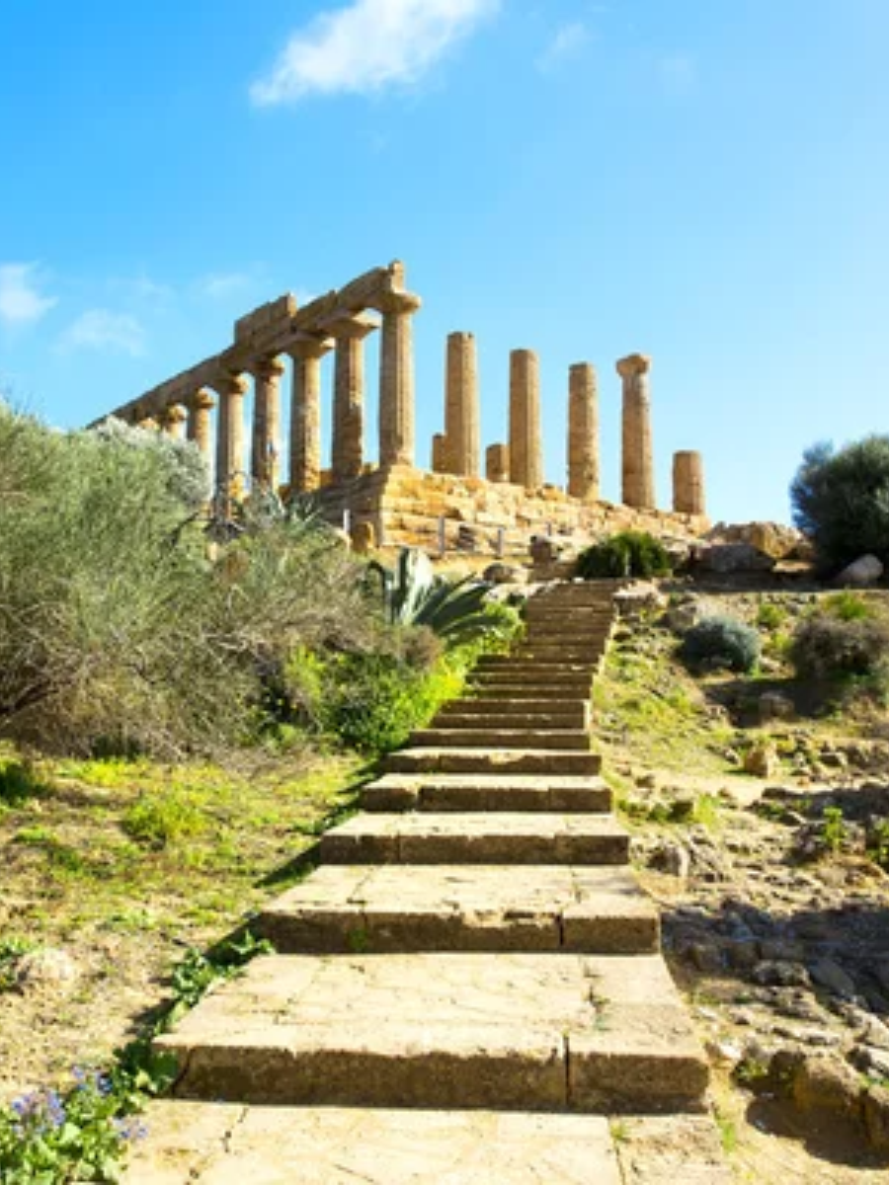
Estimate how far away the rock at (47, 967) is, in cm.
430.5
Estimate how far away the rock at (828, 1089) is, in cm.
341.0
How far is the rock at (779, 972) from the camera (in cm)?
456.2
